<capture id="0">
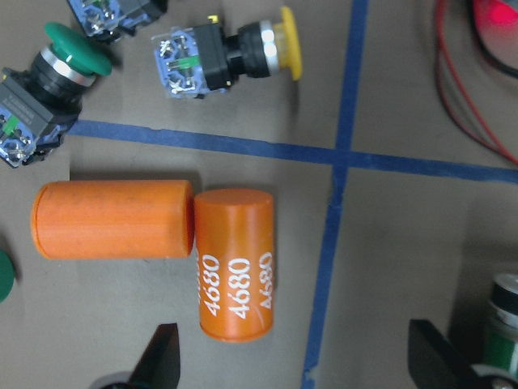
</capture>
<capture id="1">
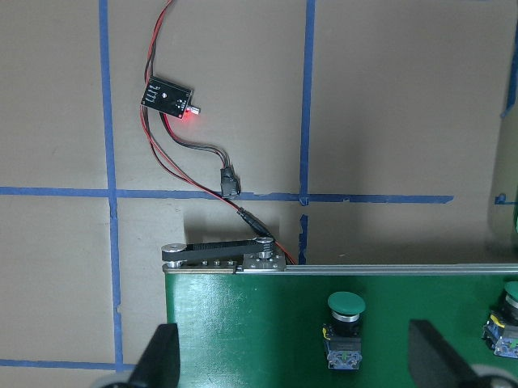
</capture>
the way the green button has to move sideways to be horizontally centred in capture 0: right.
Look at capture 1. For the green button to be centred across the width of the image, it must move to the left.
